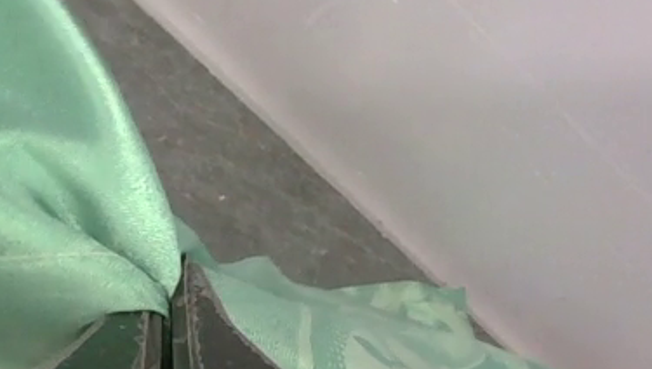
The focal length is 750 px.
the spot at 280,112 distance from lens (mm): 853
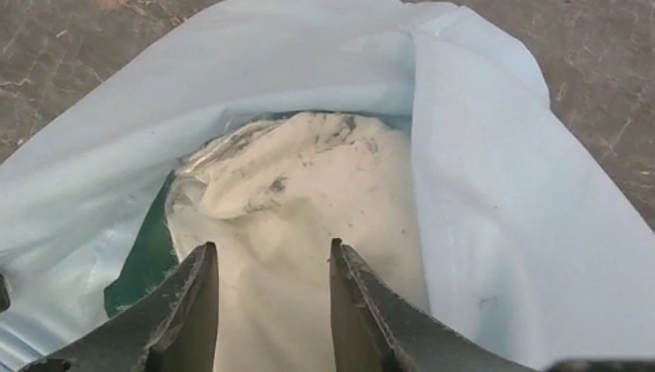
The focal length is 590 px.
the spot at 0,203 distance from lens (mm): 161
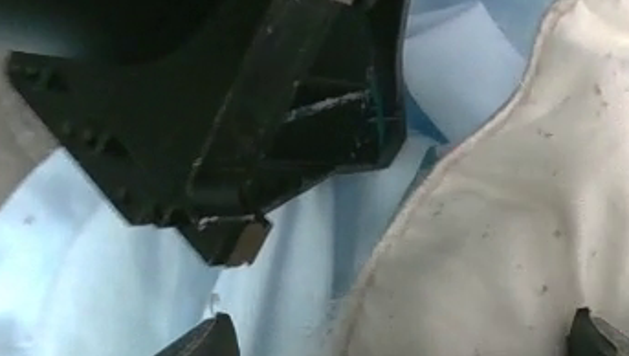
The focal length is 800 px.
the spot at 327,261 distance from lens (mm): 226
